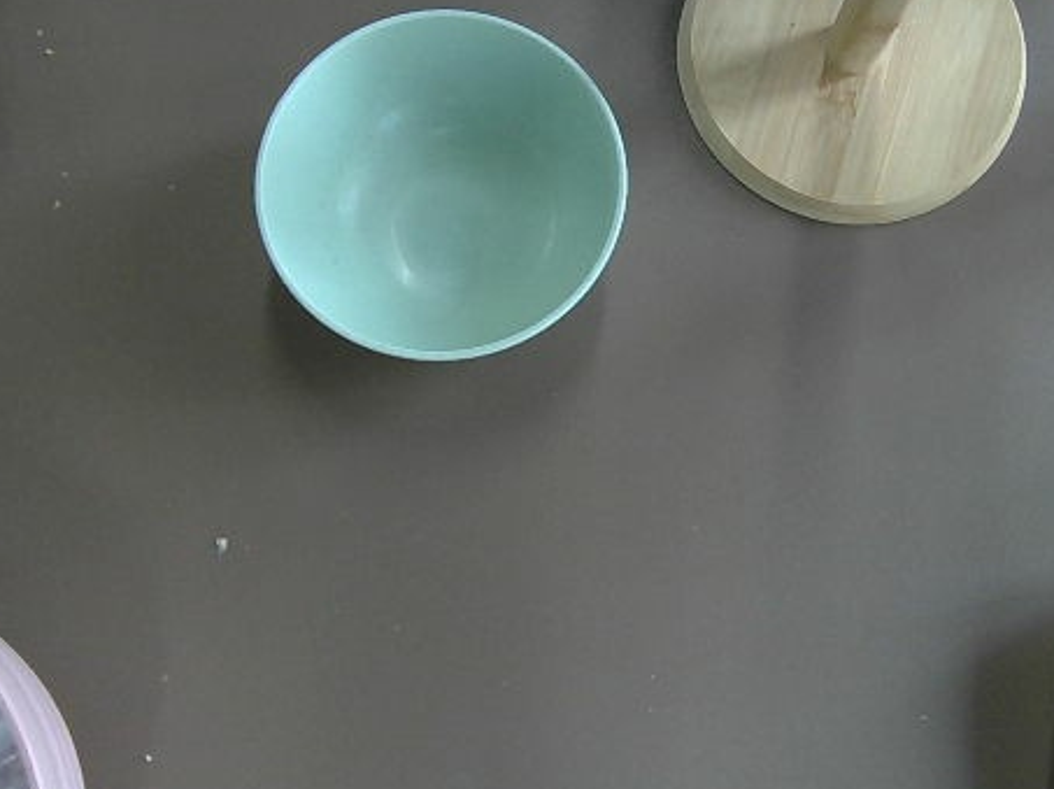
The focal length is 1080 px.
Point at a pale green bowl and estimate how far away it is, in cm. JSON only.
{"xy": [443, 171], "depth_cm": 44.1}
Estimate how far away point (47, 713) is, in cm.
33.5
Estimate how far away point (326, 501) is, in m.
0.422
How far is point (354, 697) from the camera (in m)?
0.407
